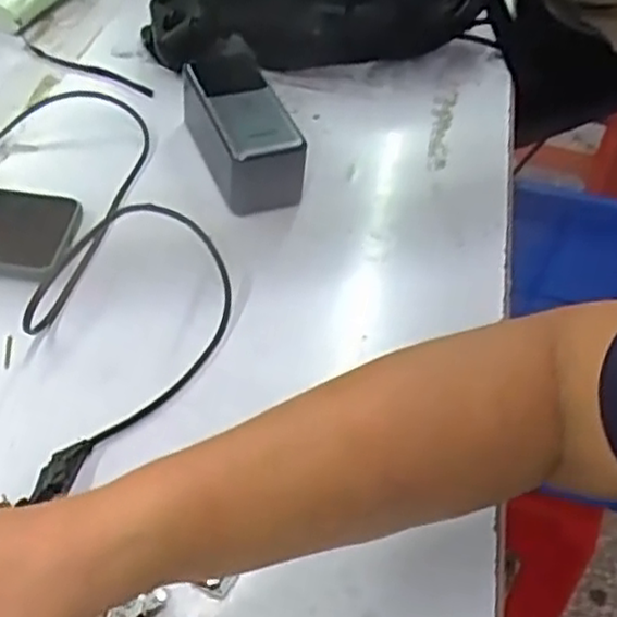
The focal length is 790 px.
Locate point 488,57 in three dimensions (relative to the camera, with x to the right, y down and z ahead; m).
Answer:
(0.156, -0.222, 0.745)

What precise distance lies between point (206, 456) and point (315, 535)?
5.8 cm

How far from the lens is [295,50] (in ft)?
2.365

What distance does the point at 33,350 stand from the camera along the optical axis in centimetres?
44.5

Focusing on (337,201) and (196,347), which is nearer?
(196,347)

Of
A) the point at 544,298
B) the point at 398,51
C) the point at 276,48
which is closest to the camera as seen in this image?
the point at 276,48

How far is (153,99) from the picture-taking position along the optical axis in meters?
0.633

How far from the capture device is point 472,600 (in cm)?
37.8

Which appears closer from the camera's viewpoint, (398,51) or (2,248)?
(2,248)

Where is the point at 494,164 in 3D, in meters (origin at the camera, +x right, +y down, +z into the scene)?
(0.136, -0.106, 0.620)

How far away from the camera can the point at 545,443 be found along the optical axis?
329mm

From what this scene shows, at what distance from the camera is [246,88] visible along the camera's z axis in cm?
57.6

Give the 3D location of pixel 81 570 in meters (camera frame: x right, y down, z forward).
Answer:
(-0.071, 0.082, 0.236)

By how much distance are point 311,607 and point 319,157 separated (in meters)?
0.351

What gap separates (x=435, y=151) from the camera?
0.632m

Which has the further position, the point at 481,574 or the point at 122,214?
the point at 122,214

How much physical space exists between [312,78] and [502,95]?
6.32 inches

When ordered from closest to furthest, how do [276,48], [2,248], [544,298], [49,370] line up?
[49,370]
[2,248]
[276,48]
[544,298]

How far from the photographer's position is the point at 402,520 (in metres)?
0.329

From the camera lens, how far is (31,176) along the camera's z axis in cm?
57.0

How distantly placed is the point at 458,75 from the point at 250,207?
276 mm

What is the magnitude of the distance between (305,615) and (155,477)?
132 mm

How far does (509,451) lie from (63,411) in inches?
9.29
